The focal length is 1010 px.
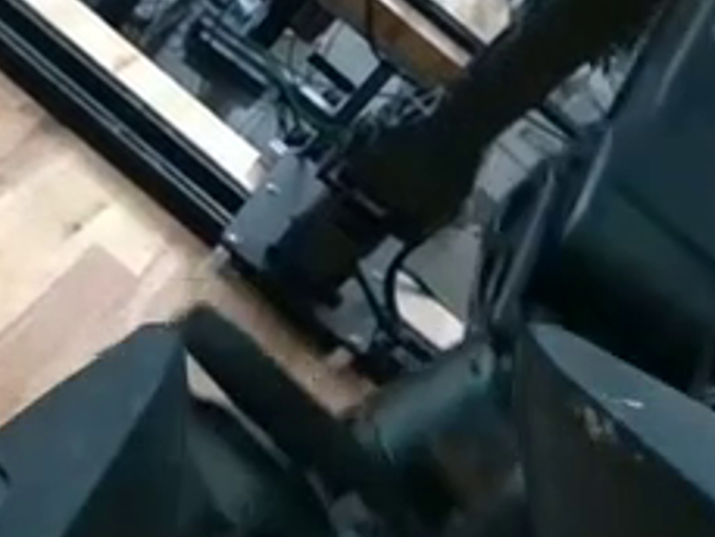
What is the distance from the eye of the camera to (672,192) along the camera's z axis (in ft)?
1.127

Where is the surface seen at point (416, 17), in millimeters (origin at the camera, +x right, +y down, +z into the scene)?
(93, -411, 1642)

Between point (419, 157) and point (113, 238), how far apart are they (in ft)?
0.650

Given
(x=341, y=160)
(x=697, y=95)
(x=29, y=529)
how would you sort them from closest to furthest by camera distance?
(x=29, y=529), (x=697, y=95), (x=341, y=160)

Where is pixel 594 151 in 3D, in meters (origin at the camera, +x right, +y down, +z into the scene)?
(0.077, -0.039, 0.339)

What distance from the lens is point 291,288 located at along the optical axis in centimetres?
69.3

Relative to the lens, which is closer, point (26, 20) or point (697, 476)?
point (697, 476)

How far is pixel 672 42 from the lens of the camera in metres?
0.372

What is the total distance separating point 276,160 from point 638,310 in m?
0.525

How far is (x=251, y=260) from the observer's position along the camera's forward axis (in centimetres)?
68.3

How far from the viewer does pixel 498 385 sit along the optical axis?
0.320 metres

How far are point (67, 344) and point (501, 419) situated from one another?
0.957 feet

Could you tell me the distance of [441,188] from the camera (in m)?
0.640

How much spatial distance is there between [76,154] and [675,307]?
0.455 meters

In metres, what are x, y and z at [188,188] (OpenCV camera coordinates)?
(-0.120, -0.057, 0.705)

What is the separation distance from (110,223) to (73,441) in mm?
582

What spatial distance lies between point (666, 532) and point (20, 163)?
591mm

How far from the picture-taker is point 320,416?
32.5 centimetres

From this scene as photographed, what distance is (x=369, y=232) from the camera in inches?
27.01

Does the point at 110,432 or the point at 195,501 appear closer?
the point at 110,432

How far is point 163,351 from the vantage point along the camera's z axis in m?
0.095

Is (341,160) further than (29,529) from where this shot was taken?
Yes

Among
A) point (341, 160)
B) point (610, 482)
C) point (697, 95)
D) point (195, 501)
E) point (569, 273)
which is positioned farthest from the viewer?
point (341, 160)
